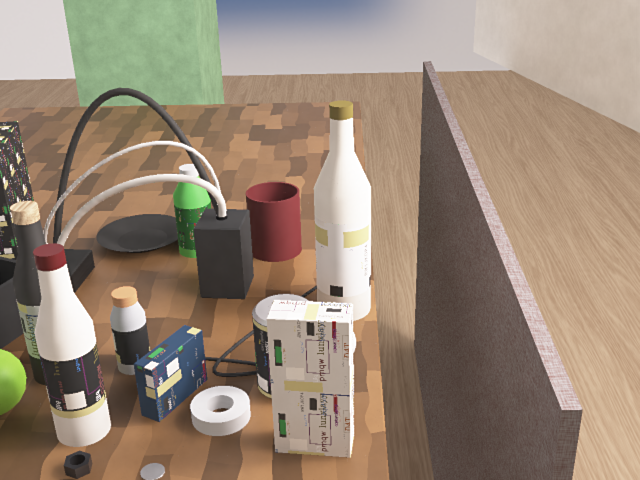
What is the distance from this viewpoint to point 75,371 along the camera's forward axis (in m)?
0.835

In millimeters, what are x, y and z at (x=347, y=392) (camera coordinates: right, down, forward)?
(28, 157, 810)

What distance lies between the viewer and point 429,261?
193.8cm

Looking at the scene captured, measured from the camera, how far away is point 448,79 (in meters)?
5.218

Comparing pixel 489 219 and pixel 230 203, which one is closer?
pixel 489 219

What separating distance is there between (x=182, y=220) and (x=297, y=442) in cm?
51.7

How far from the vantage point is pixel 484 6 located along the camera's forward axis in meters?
5.645

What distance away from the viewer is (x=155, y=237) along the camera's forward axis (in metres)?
1.347

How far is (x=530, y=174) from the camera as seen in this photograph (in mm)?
3658

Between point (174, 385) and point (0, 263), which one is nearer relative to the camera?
point (174, 385)

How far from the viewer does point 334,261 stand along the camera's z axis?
105.6cm

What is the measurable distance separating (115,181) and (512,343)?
0.935 meters

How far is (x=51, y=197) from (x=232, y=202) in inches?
14.19

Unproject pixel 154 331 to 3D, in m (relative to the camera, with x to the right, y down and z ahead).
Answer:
(-0.229, 0.126, 1.086)

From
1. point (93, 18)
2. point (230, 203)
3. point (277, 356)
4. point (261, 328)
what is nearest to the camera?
point (277, 356)

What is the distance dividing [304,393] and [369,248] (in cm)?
30.7

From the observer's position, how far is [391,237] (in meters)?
3.096

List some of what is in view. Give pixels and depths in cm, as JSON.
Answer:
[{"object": "bottle", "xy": [188, 210], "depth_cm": 124.5}]
